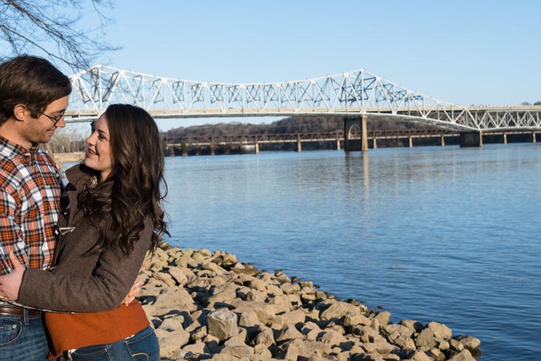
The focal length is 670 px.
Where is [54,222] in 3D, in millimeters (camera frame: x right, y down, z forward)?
(-673, 132, 2069)

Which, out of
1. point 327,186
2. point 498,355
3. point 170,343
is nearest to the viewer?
point 170,343

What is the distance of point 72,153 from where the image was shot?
6820 cm

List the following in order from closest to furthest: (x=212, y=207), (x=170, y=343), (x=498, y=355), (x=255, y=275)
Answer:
1. (x=170, y=343)
2. (x=498, y=355)
3. (x=255, y=275)
4. (x=212, y=207)

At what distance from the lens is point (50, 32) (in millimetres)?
8155

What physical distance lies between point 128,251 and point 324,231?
1645 cm

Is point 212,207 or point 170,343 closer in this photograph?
point 170,343

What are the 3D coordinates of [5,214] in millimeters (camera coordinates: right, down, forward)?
(-767, 99, 1920)

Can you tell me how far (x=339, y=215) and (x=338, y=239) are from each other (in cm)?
521

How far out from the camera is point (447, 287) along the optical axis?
10.9 meters

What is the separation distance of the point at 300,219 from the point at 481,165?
109 feet

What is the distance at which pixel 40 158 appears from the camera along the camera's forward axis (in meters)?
2.16

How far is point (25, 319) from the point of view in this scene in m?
1.94

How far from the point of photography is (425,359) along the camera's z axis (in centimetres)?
642

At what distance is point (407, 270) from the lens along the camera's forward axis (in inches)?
489

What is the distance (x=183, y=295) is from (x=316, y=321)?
1.61m

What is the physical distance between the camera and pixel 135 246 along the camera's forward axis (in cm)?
197

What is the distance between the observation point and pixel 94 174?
6.97 ft

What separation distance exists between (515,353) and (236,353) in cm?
367

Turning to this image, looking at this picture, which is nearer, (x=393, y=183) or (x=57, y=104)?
(x=57, y=104)

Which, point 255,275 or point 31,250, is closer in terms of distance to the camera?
point 31,250

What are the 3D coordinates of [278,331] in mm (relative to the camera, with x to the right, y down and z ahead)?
(77, 1502, 6659)

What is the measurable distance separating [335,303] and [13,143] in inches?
266
